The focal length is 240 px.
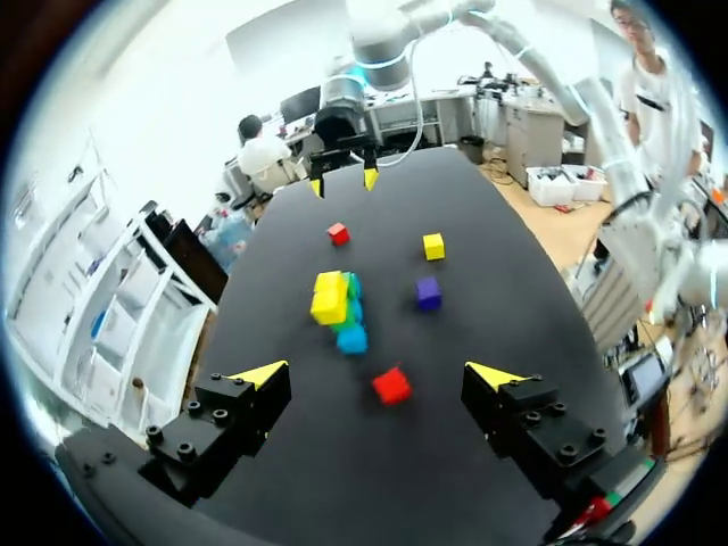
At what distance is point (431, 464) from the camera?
200 millimetres

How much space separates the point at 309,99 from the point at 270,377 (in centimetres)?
316.5

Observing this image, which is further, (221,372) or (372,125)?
(372,125)

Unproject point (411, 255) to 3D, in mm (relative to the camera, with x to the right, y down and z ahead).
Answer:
(64, -41, 421)

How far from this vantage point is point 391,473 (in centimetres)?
20.2

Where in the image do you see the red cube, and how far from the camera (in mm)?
(390, 386), 250 mm

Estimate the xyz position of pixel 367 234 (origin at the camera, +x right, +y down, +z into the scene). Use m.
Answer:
(-0.015, -0.090, 0.492)

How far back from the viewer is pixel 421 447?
0.713 feet

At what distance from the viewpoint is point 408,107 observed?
232.1 centimetres

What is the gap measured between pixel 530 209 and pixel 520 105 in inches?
34.50

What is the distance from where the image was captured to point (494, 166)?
210.3cm

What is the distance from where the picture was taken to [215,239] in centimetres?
177.6

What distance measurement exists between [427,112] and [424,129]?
0.757 feet

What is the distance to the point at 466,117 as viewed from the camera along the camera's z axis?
2.21 metres

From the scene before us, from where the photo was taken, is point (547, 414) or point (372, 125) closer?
point (547, 414)

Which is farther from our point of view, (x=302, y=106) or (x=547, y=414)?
(x=302, y=106)

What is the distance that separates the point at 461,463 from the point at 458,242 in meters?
0.35

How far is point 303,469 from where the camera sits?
22.0 cm
